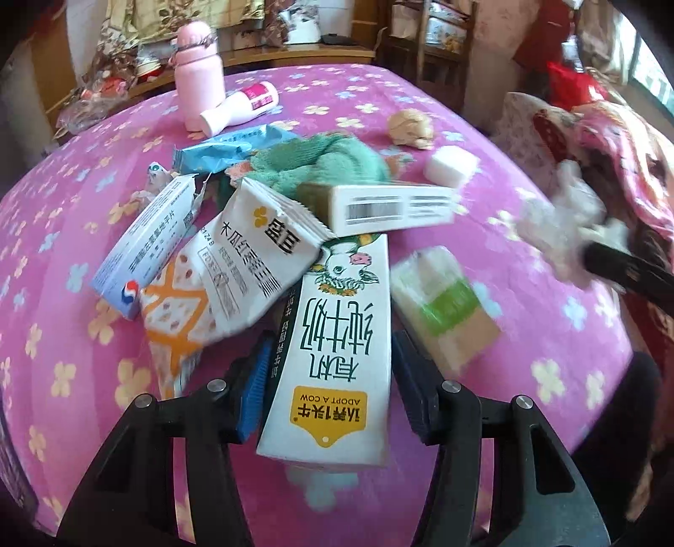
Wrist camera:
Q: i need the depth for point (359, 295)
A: 11cm
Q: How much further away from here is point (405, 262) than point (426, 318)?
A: 2cm
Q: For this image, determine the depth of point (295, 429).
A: 8cm
